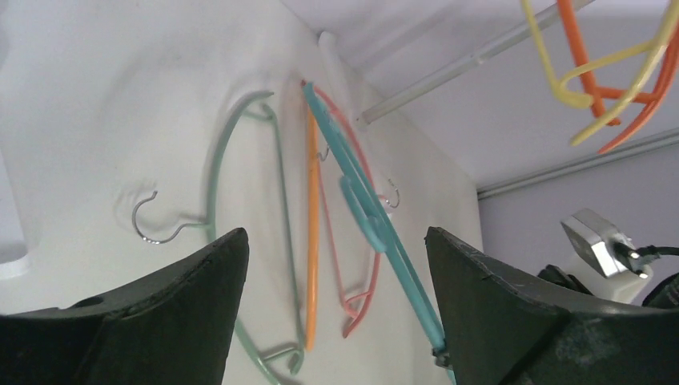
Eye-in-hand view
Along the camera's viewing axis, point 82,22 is 35.9 centimetres out.
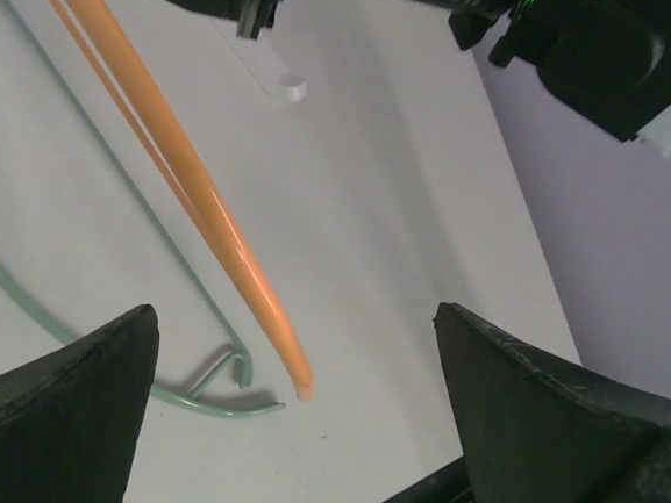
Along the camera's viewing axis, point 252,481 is 36.1 centimetres out.
